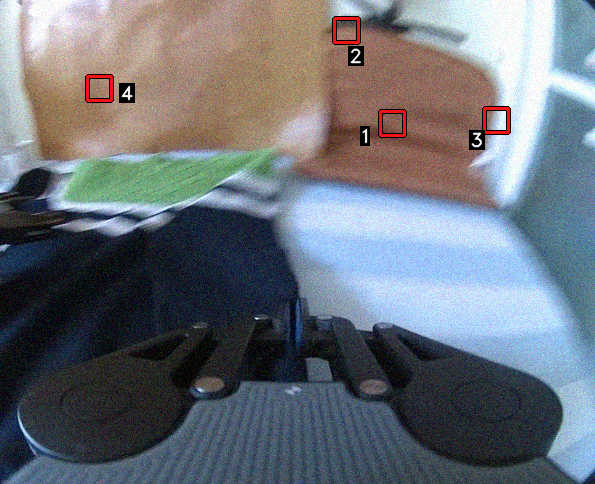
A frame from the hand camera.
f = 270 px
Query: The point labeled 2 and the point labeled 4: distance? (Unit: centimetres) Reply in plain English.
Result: 50.7 centimeters
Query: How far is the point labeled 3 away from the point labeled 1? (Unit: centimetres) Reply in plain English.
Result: It comes to 21.2 centimeters.
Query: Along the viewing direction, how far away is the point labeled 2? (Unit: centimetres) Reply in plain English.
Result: The camera is 33.5 centimeters from the point labeled 2.
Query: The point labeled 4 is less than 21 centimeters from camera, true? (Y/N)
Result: N.
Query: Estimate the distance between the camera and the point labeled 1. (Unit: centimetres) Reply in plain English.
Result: Somewhere near 40.7 centimeters.
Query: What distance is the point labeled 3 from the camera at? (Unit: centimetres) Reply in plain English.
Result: About 36.8 centimeters.
